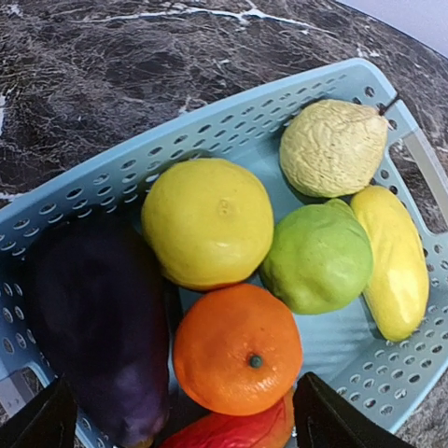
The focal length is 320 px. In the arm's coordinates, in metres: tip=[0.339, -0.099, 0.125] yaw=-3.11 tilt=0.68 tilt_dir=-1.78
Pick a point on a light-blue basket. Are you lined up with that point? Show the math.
Light-blue basket: pixel (385, 377)
Going straight down, the gripper lands at: (163, 362)
Gap right in the image: about 0.153 m
Gap up in the image: about -0.034 m
Image right, in the arm's axes = (cos(yaw), sin(yaw)) = (cos(-3.11), sin(-3.11)) = (-1.000, -0.032)
Image up, in the arm's axes = (-sin(yaw), cos(yaw)) = (0.032, -1.000)
Move = gap right * image right + gap up * image up = 0.153 * (-1.000, -0.032) + (-0.034) * (0.032, -1.000) = (-0.154, 0.029) m
Goal = tip + move = (0.339, -0.099) + (-0.154, 0.029) = (0.185, -0.070) m
Distance to move = sqrt((-0.154)^2 + 0.029^2) = 0.157 m
Lined up (within 0.02 m)? 0.157 >= 0.02, so no
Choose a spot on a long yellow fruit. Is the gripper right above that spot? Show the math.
Long yellow fruit: pixel (397, 291)
Going straight down, the gripper lands at: (163, 362)
Gap right in the image: about 0.162 m
Gap up in the image: about 0.026 m
Image right, in the arm's axes = (cos(yaw), sin(yaw)) = (cos(-3.11), sin(-3.11)) = (-1.000, -0.032)
Image up, in the arm's axes = (-sin(yaw), cos(yaw)) = (0.032, -1.000)
Move = gap right * image right + gap up * image up = 0.162 * (-1.000, -0.032) + 0.026 * (0.032, -1.000) = (-0.161, -0.031) m
Goal = tip + move = (0.339, -0.099) + (-0.161, -0.031) = (0.178, -0.130) m
Distance to move = sqrt((-0.161)^2 + (-0.031)^2) = 0.164 m
Lined up (within 0.02 m)? 0.164 >= 0.02, so no
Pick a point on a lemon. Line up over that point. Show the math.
Lemon: pixel (206, 212)
Going straight down, the gripper lands at: (163, 362)
Gap right in the image: about 0.019 m
Gap up in the image: about 0.072 m
Image right, in the arm's axes = (cos(yaw), sin(yaw)) = (cos(-3.11), sin(-3.11)) = (-1.000, -0.032)
Image up, in the arm's axes = (-sin(yaw), cos(yaw)) = (0.032, -1.000)
Move = gap right * image right + gap up * image up = 0.019 * (-1.000, -0.032) + 0.072 * (0.032, -1.000) = (-0.017, -0.073) m
Goal = tip + move = (0.339, -0.099) + (-0.017, -0.073) = (0.322, -0.172) m
Distance to move = sqrt((-0.017)^2 + (-0.073)^2) = 0.075 m
Lined up before moving (within 0.02 m)? 0.075 >= 0.02, so no
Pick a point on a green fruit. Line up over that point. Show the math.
Green fruit: pixel (318, 263)
Going straight down, the gripper lands at: (163, 362)
Gap right in the image: about 0.083 m
Gap up in the image: about 0.047 m
Image right, in the arm's axes = (cos(yaw), sin(yaw)) = (cos(-3.11), sin(-3.11)) = (-1.000, -0.032)
Image up, in the arm's axes = (-sin(yaw), cos(yaw)) = (0.032, -1.000)
Move = gap right * image right + gap up * image up = 0.083 * (-1.000, -0.032) + 0.047 * (0.032, -1.000) = (-0.081, -0.050) m
Goal = tip + move = (0.339, -0.099) + (-0.081, -0.050) = (0.258, -0.149) m
Distance to move = sqrt((-0.081)^2 + (-0.050)^2) = 0.095 m
Lined up before moving (within 0.02 m)? 0.095 >= 0.02, so no
